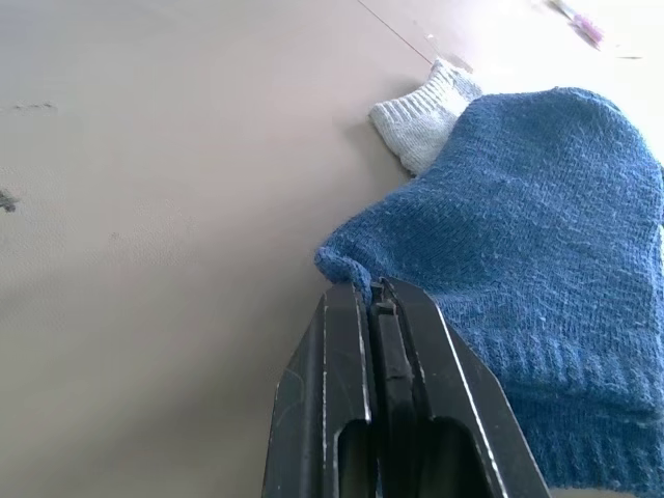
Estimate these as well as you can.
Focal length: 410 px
depth at pixel column 148, row 195: 127 millimetres
dist the light grey-white ribbed sock located at column 425, row 115 to the royal blue knitted sock located at column 519, row 281: 99 millimetres
nearer of pixel column 478, row 138 and the royal blue knitted sock located at column 519, row 281: the royal blue knitted sock located at column 519, row 281
the light grey-white ribbed sock located at column 425, row 115 distance from viewpoint: 184 millimetres
depth to pixel column 603, row 382: 94 millimetres
pixel column 616, row 437 compared to pixel column 446, row 77, nearer: pixel column 616, row 437
